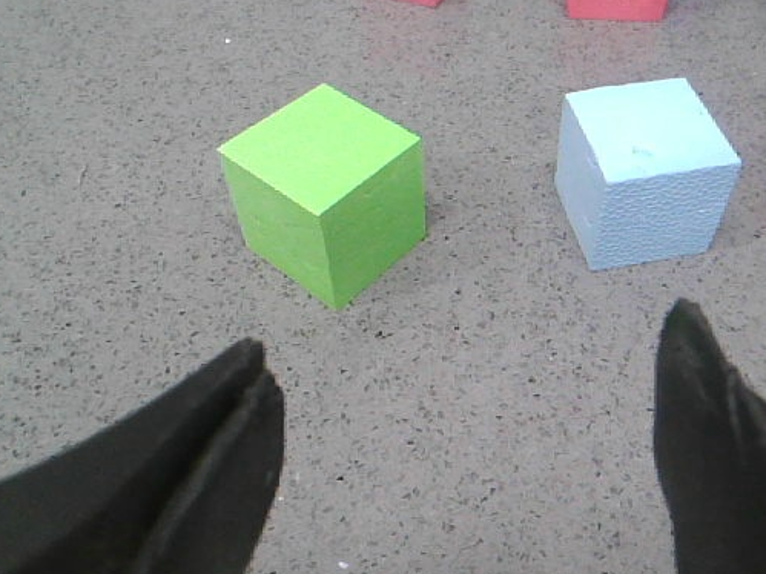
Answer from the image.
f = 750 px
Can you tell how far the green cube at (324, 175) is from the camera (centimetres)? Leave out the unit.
30.1

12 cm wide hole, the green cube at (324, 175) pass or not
Yes

